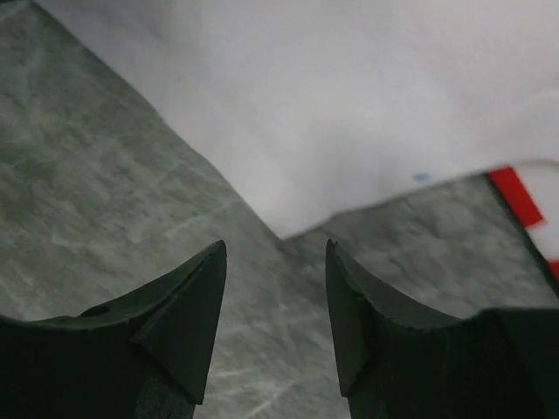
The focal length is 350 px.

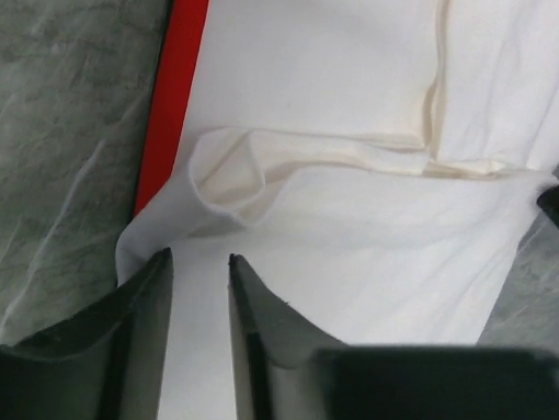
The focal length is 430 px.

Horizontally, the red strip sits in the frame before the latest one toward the right.
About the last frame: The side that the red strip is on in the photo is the left.
